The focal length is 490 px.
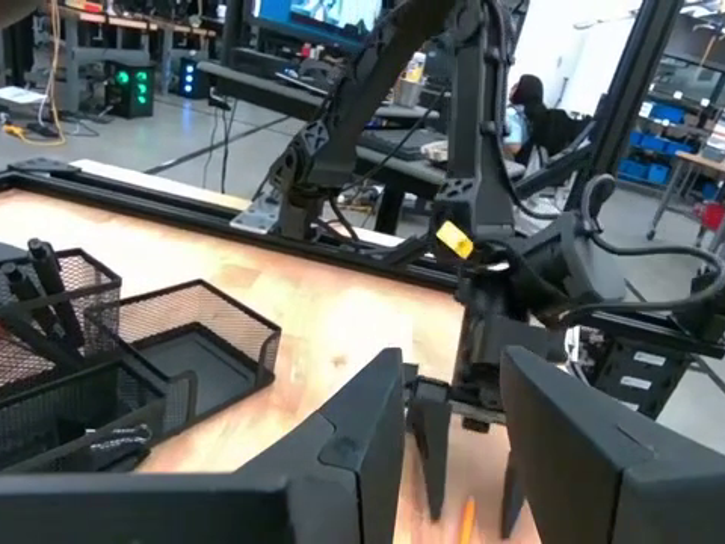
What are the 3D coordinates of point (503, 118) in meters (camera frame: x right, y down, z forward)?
(0.125, -0.136, 0.425)

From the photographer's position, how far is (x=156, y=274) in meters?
0.54

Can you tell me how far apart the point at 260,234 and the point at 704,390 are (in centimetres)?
252.7

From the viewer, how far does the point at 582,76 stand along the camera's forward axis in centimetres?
435.7

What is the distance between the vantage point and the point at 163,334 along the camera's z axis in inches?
17.18

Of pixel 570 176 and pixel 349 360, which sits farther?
pixel 570 176

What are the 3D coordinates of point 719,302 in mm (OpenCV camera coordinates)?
(490, 42, 627)

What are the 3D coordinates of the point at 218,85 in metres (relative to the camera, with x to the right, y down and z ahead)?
(-0.363, -0.474, 1.276)

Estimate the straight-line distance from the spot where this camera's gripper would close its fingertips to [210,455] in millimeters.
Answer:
276

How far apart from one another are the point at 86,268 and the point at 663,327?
27.66 inches

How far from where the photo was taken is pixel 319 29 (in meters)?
1.28

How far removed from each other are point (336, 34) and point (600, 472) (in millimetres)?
1415

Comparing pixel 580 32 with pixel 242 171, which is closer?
pixel 242 171

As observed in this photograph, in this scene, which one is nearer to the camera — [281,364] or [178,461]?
[178,461]

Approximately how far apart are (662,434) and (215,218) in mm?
666

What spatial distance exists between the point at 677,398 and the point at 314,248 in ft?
7.35

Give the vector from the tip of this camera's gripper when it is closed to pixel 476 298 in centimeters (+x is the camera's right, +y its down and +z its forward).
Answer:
(7.2, 0.1, 27.6)

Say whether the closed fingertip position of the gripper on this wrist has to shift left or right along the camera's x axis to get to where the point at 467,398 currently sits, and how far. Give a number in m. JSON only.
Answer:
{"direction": "right", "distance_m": 0.058}

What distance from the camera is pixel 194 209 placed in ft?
2.29

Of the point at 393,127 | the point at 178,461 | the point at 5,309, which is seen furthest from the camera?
the point at 393,127

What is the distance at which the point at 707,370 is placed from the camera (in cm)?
244.5

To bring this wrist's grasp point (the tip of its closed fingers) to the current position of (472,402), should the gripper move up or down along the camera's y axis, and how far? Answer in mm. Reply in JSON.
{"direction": "down", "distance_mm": 76}

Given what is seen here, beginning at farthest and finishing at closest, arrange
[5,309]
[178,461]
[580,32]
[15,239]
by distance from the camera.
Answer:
1. [580,32]
2. [15,239]
3. [178,461]
4. [5,309]

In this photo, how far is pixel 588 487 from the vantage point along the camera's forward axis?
0.06 metres

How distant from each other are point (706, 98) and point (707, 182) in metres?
0.81

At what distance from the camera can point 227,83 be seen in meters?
1.26

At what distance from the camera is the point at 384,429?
7.4 centimetres
